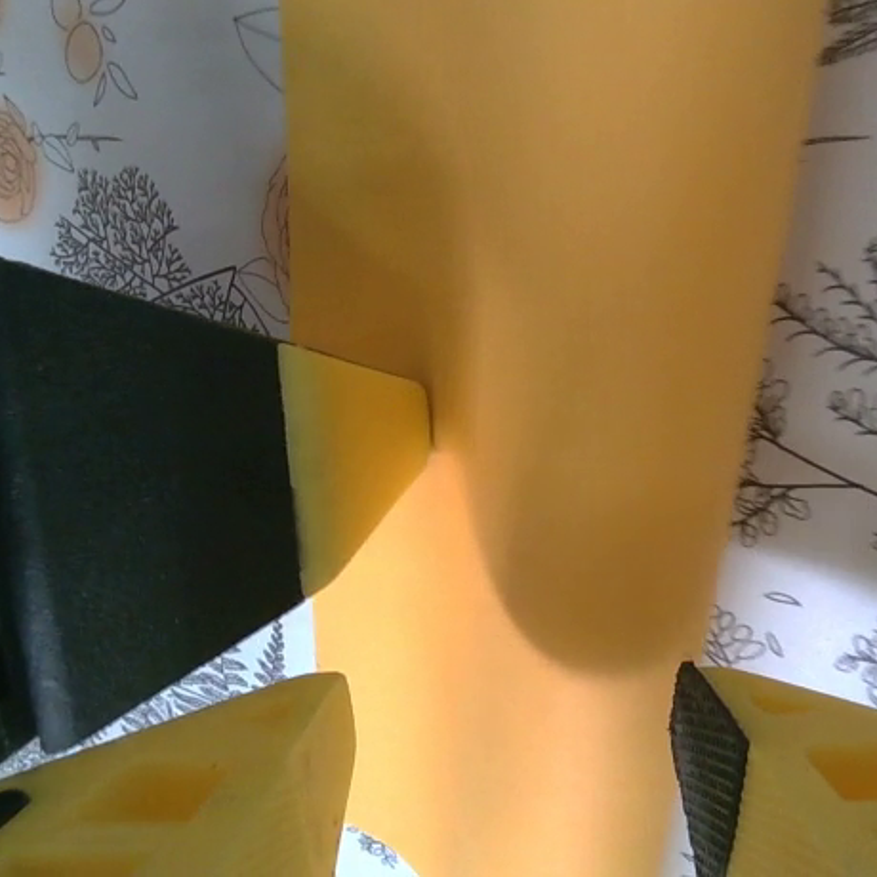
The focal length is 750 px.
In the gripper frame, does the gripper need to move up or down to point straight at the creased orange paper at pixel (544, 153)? Up.
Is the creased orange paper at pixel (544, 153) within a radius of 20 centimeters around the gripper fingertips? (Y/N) Y.
